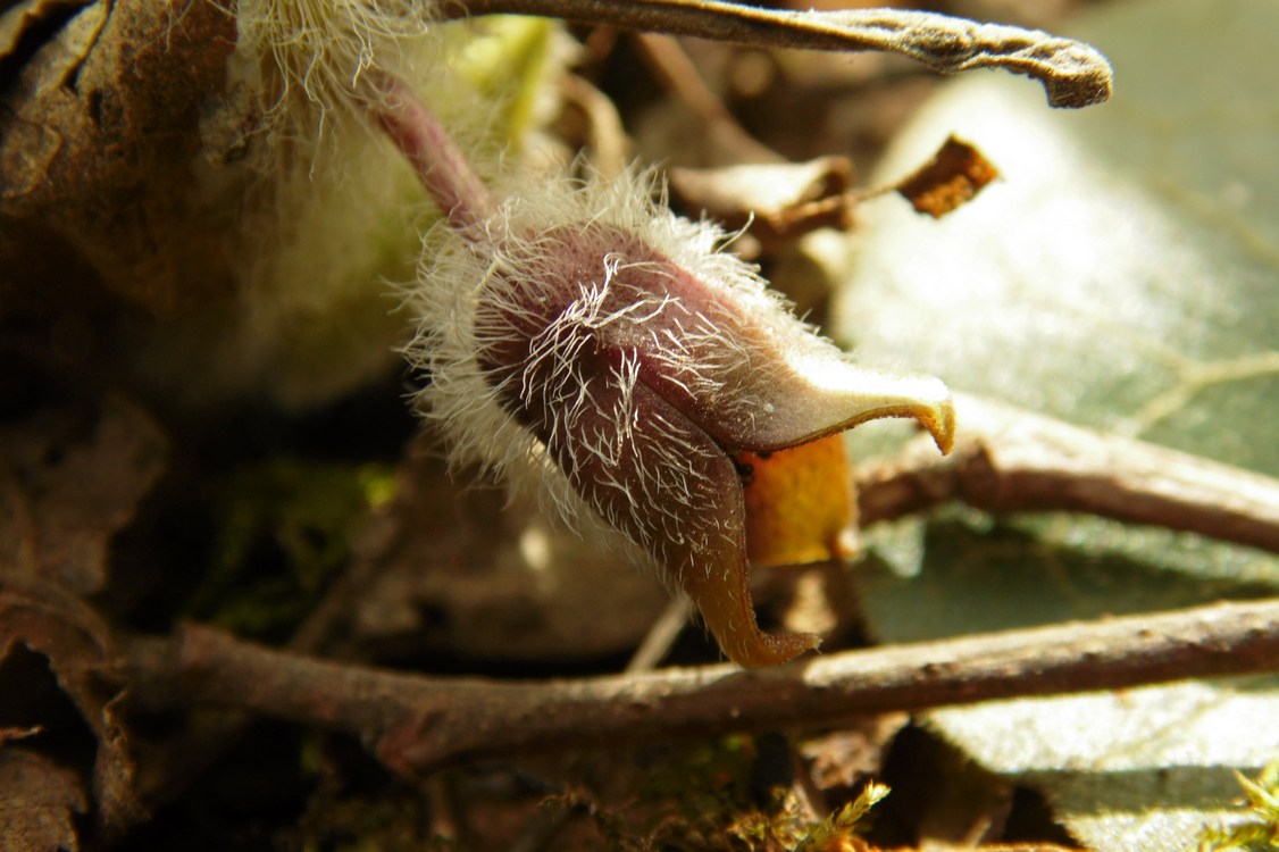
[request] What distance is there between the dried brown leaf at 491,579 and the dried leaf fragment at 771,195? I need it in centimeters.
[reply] About 2.6 cm.
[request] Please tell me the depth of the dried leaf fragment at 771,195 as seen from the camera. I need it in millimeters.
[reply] About 75 mm.
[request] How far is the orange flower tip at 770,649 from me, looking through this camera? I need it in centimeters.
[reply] About 5.4 cm.
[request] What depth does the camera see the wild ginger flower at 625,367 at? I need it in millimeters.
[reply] About 57 mm.
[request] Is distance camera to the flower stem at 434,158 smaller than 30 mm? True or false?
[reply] False.
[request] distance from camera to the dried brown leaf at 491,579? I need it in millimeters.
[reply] About 72 mm.
